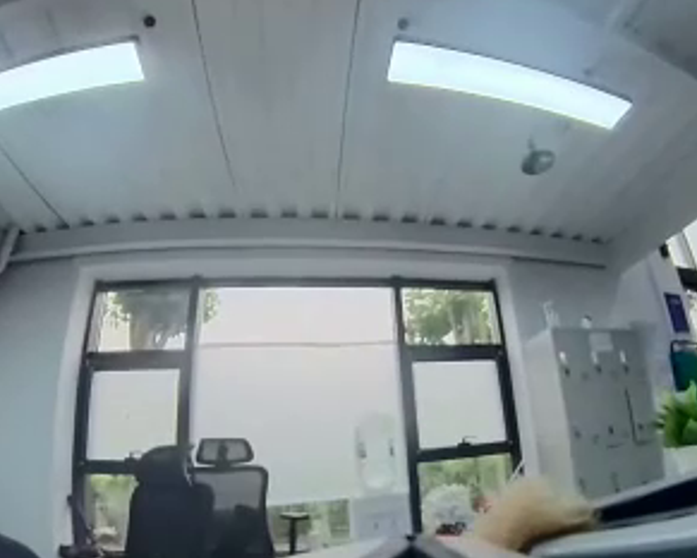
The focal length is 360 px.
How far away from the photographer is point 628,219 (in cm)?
279.4

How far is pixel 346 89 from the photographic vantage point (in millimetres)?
1937

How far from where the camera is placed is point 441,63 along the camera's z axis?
138.3 centimetres

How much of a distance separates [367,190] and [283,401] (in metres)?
1.68

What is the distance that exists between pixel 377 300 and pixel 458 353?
0.83 meters

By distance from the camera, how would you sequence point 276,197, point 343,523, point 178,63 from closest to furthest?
1. point 178,63
2. point 343,523
3. point 276,197

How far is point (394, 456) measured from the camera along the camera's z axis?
6.406ft

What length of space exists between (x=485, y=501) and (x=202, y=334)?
260.0 centimetres

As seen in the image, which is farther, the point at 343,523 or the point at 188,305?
the point at 188,305

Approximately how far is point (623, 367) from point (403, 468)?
1853mm

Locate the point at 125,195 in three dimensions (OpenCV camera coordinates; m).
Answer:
(-1.610, -0.652, 2.530)

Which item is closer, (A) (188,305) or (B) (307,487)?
(B) (307,487)

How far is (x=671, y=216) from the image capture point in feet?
7.79

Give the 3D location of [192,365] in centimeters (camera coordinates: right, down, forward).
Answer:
(-121.8, 62.6, 268.9)

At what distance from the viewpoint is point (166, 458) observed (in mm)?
1136

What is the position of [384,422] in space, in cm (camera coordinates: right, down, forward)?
(20.3, 86.4, 204.6)

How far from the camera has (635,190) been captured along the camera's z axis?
8.053 feet

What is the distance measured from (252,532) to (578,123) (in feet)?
10.35

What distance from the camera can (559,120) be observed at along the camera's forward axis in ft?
6.59

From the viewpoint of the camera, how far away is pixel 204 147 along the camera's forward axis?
2240mm

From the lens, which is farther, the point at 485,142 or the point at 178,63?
the point at 485,142

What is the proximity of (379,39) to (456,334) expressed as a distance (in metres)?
2.22

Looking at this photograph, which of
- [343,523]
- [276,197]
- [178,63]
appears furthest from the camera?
[276,197]
